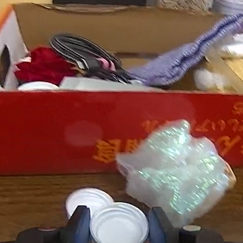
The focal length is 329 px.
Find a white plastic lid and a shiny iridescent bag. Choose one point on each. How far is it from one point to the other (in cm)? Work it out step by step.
White plastic lid: pixel (120, 235), depth ~ 13.9 cm
Shiny iridescent bag: pixel (177, 180), depth ~ 17.6 cm
Offset in the image plane ~ 3.6 cm
Depth offset = 17.6 - 13.9 = 3.7 cm
Total distance = sqrt(offset in the image plane**2 + depth offset**2) = sqrt(3.6**2 + 3.7**2) = 5.2 cm
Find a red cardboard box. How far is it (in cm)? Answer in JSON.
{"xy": [27, 136], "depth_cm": 20.8}
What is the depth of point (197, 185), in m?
0.18
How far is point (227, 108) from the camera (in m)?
0.22
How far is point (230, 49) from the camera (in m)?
0.25
